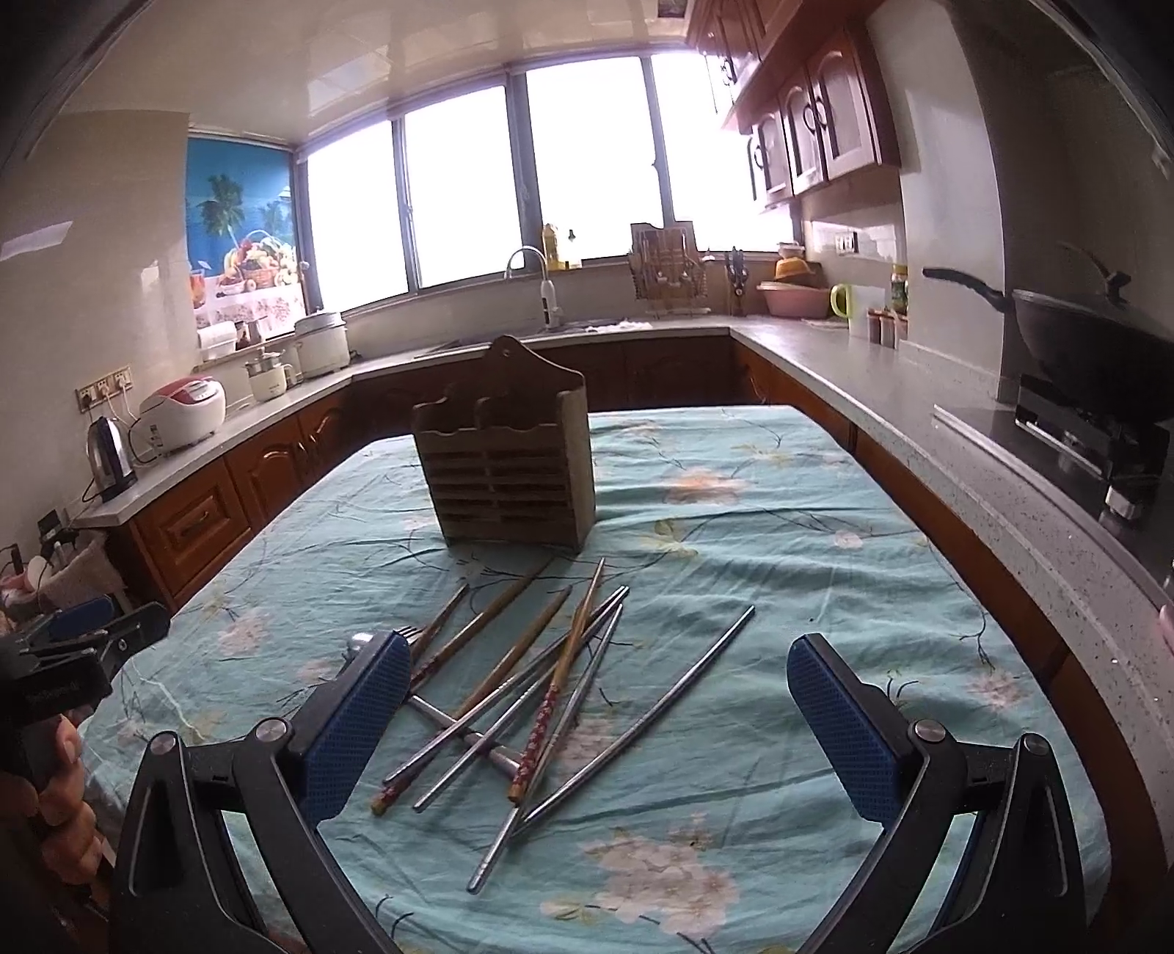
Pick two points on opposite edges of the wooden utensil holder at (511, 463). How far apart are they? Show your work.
Real size ≈ 17.5 cm
Edges: (492, 341), (511, 545)
Apparent size = √((511 − 492)² + (545 − 341)²) = 205 px
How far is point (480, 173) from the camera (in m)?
1.600
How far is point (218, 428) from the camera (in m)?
1.009
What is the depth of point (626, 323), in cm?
142.8
